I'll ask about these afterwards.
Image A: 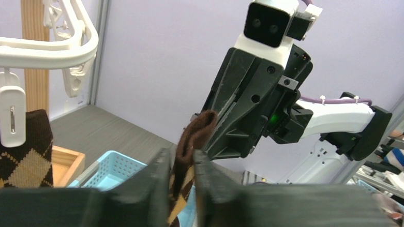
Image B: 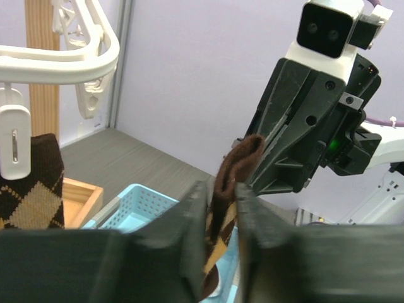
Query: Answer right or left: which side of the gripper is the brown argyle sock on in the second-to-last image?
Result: left
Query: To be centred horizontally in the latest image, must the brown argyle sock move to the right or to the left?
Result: right
